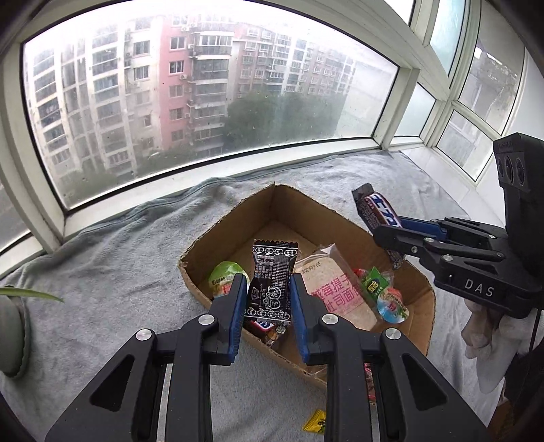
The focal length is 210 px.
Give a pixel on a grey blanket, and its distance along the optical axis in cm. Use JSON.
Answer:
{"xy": [112, 258], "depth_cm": 21.7}

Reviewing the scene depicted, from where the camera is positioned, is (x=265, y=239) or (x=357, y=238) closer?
(x=357, y=238)

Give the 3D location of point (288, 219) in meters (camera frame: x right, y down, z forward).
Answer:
(0.028, -0.009, 0.292)

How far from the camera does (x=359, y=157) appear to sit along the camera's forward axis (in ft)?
1.71

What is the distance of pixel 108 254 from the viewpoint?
217 mm

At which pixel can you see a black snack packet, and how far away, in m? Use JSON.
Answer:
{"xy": [270, 284], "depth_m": 0.121}

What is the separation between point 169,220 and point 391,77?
2.287ft

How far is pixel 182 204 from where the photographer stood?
0.972 feet

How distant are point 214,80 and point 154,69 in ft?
0.31

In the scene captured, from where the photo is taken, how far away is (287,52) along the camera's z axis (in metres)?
0.26

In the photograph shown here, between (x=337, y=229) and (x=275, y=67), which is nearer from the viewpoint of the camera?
(x=337, y=229)

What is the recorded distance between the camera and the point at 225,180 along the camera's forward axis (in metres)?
0.33

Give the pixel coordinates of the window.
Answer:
[190,88]

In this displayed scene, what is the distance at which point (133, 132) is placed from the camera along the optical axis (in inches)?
9.01

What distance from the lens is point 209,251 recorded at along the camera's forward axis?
8.38 inches

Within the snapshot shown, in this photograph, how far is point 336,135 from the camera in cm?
50.8

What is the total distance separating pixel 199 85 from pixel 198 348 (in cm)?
31.1

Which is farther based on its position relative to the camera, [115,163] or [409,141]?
[409,141]

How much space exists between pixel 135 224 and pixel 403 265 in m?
0.36

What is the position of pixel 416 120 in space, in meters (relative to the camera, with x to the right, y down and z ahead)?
(0.761, -0.540, 0.768)

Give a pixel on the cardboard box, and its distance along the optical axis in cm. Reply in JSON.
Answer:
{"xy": [341, 221], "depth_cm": 24.9}
